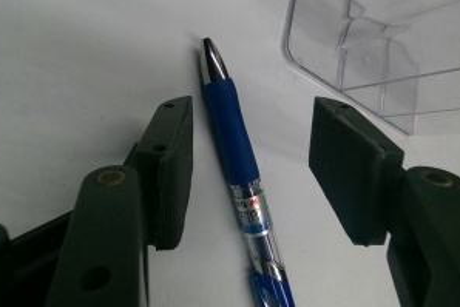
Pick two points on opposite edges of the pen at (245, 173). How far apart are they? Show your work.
Physical size ≈ 1.3 cm
Edges: (225, 178), (258, 170)
Size in pixels = √((258 - 225)² + (178 - 170)²) = 34 px
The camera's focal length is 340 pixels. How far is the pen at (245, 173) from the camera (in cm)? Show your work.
Depth = focal length × physical size / size in pixels = 340 × 1.3 / 34 = 13.0 cm
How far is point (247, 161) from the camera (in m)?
0.124
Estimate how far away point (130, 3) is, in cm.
11.3
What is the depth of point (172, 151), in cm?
7.2
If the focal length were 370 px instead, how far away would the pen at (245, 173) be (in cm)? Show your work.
Depth = focal length × physical size / size in pixels = 370 × 1.3 / 34 = 14.1 cm
